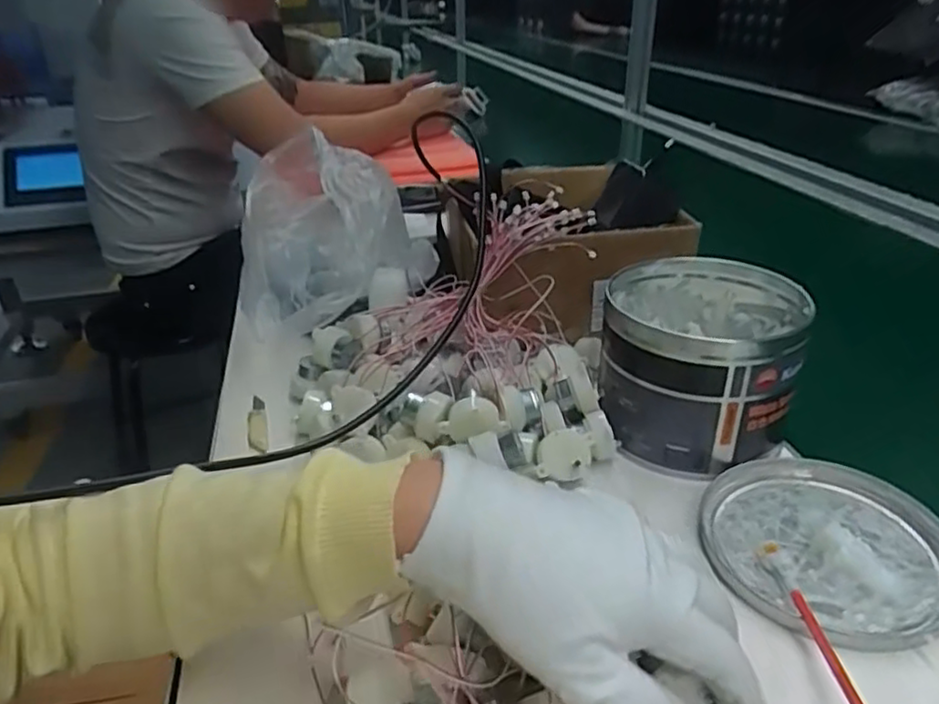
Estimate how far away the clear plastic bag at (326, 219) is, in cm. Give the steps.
Opposite edges: (310, 128), (310, 331)
True size ≈ 17.6 cm
Apparent size = 331 − 128 = 203 px
Focal length ≈ 660 px
Depth = focal length × true size / apparent size = 660 × 17.6 / 203 = 57.2 cm
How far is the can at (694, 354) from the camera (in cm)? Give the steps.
Opposite edges: (707, 257), (707, 478)
True size ≈ 15.3 cm
Apparent size = 478 − 257 = 221 px
Depth = focal length × true size / apparent size = 660 × 15.3 / 221 = 45.7 cm
